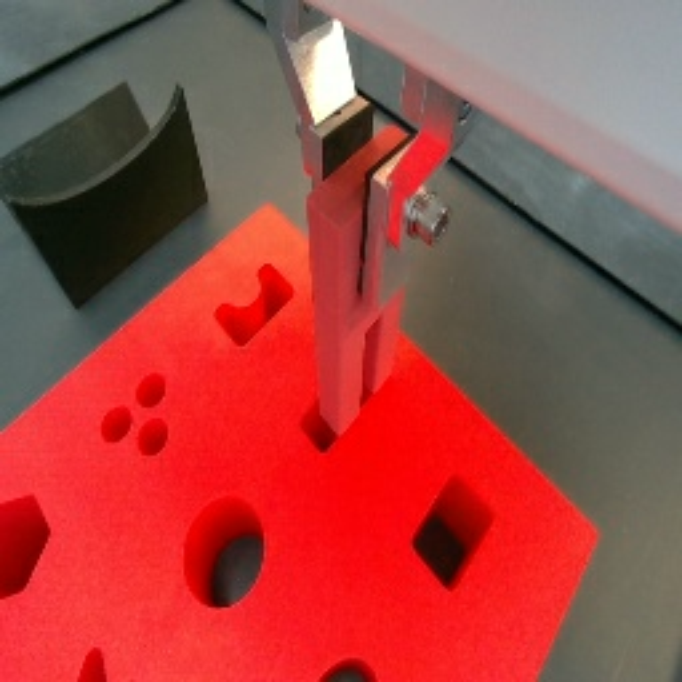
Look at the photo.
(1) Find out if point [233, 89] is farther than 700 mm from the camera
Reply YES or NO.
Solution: NO
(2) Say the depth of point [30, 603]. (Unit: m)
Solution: roughly 0.171 m
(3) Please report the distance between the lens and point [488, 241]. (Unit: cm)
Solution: roughly 32.7 cm
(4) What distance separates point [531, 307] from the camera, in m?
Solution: roughly 0.300 m
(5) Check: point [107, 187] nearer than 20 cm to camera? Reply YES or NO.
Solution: NO
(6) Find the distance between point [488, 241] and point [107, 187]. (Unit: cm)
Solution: roughly 27.7 cm
